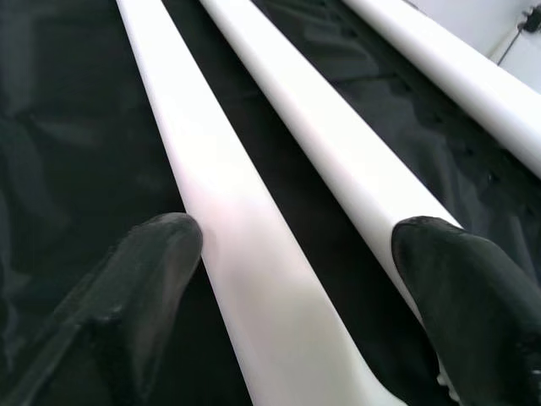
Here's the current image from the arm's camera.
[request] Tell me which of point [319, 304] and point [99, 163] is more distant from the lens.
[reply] Point [99, 163].
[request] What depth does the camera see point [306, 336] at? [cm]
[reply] 10.4 cm.
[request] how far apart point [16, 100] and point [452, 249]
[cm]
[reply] 22.1 cm.
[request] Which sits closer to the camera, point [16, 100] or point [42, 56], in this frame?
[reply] Point [16, 100].
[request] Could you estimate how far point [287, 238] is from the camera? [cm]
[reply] 12.1 cm.
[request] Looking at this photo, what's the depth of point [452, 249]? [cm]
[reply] 7.4 cm.
